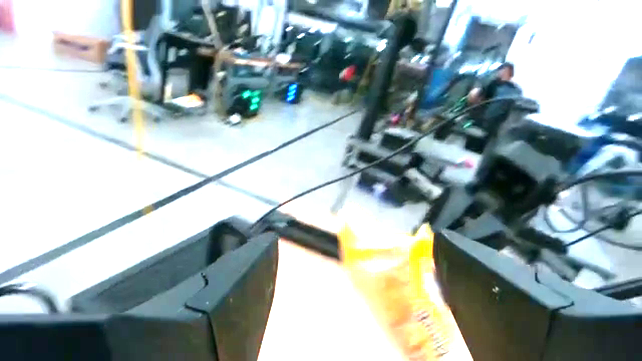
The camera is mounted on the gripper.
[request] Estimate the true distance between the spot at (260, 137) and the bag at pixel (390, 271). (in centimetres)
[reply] 413 cm
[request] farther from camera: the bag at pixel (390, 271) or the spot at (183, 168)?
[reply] The spot at (183, 168)
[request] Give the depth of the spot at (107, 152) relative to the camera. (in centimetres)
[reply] 270 cm
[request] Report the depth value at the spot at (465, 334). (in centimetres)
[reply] 9 cm
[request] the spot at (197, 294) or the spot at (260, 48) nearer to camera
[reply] The spot at (197, 294)
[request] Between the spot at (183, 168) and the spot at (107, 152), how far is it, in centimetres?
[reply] 61 cm
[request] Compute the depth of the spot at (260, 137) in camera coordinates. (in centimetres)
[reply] 423 cm
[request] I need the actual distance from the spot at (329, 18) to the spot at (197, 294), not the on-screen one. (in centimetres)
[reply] 603 cm
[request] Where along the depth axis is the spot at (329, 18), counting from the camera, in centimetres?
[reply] 541 cm
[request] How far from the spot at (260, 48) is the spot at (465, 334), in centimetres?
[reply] 566 cm
